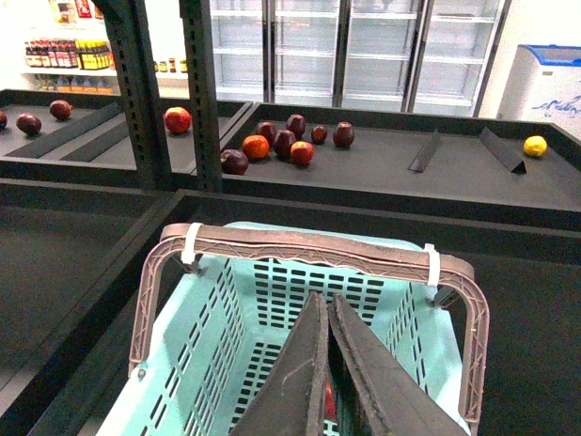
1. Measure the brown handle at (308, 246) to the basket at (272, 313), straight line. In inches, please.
11.3 in
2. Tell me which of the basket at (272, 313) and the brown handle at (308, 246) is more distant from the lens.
the basket
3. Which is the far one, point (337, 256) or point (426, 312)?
point (426, 312)
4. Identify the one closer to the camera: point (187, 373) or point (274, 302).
point (187, 373)
